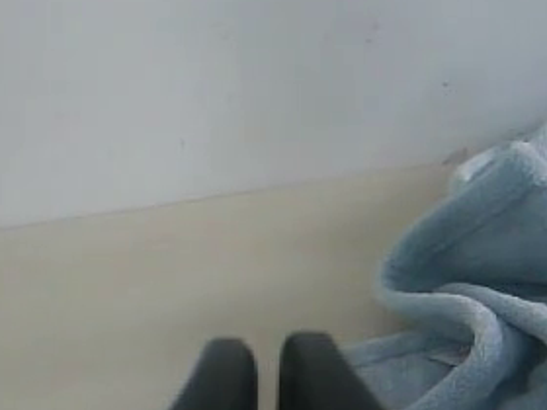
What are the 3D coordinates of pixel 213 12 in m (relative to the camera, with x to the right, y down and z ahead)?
(-0.043, -0.137, 0.684)

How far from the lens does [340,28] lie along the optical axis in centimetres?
71.5

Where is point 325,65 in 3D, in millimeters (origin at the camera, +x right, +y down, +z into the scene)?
(39, -106, 726)

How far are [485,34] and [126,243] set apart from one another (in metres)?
0.319

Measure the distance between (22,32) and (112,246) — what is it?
0.160 m

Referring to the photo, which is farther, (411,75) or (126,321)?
(411,75)

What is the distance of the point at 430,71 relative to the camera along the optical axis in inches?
29.56

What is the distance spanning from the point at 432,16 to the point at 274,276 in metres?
0.246

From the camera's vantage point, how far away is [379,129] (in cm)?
76.6

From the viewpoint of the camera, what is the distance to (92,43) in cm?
67.2

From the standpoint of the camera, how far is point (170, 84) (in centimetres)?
70.2

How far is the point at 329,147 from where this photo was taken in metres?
0.762

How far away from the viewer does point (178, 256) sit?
66.0 cm

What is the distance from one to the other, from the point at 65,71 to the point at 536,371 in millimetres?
382

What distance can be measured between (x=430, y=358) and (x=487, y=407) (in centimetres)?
5.2

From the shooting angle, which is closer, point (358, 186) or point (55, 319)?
point (55, 319)

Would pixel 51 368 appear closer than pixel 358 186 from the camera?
Yes

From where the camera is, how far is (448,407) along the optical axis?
471 mm

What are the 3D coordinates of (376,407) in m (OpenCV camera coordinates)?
(0.010, 0.020, 0.097)

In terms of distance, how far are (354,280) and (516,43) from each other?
0.264 m

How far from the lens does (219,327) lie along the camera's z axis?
0.570 meters
